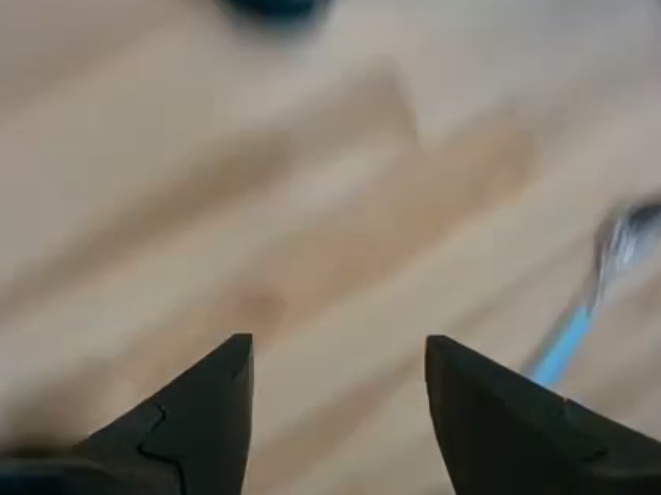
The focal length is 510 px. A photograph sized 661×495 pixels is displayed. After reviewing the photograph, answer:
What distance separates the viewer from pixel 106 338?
0.680 ft

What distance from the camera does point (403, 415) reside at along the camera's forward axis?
272mm

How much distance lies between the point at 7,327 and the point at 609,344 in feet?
1.037

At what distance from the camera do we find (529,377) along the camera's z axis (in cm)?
29.5

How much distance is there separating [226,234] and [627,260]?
0.737 feet

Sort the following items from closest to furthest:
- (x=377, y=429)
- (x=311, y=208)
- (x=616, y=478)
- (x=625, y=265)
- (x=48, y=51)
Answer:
(x=616, y=478) → (x=48, y=51) → (x=311, y=208) → (x=377, y=429) → (x=625, y=265)

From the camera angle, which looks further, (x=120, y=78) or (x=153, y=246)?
(x=153, y=246)

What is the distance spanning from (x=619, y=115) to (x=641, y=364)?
6.21 inches

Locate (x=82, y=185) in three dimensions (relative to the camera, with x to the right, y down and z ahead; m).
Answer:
(-0.095, -0.024, 0.189)

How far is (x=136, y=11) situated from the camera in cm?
18.1

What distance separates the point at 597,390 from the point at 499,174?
0.161 m

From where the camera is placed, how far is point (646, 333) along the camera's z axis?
1.044ft

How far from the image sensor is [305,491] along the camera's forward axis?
26.4cm

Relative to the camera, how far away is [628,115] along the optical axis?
26.8cm

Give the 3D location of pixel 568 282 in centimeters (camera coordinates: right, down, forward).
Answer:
(12.9, 2.0, 28.6)

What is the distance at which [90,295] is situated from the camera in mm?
200

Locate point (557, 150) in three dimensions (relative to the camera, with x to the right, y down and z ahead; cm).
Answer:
(11.0, -4.7, 25.9)

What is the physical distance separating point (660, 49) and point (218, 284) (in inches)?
9.54

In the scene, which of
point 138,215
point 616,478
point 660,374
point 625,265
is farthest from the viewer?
point 660,374

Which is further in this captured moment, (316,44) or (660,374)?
(660,374)

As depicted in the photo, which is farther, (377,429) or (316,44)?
(377,429)

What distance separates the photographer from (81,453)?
57 millimetres

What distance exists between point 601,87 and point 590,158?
0.111 feet
